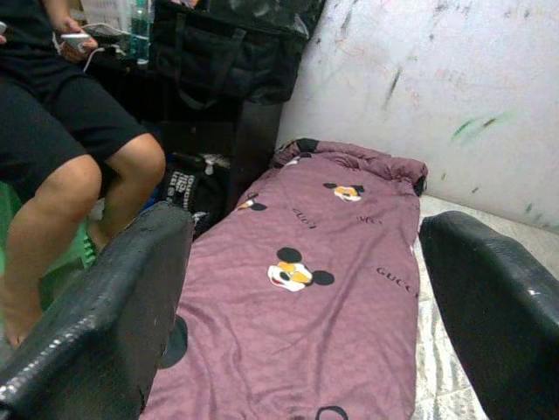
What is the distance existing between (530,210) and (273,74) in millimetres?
996

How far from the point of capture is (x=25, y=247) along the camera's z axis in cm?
74.8

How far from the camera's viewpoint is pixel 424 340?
0.64 meters

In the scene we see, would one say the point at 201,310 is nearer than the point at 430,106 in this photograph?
Yes

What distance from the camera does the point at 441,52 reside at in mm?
1174

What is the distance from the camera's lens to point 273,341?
546mm

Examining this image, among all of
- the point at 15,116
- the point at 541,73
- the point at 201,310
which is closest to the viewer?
the point at 201,310

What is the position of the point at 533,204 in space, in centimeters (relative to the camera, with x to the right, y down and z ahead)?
(88.0, -0.1, 122.8)

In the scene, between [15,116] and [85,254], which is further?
[85,254]

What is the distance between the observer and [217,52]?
1.00 meters

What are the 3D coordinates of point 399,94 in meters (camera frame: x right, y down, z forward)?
(0.428, -0.390, 1.259)

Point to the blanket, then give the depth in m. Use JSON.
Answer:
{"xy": [306, 306], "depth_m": 0.628}

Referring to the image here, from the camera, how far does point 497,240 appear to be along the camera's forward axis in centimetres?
7.6

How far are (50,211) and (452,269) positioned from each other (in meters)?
0.80

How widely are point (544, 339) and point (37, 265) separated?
935mm

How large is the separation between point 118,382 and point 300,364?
1.606 feet

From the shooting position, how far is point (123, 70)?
116.7cm

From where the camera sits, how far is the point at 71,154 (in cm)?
72.8
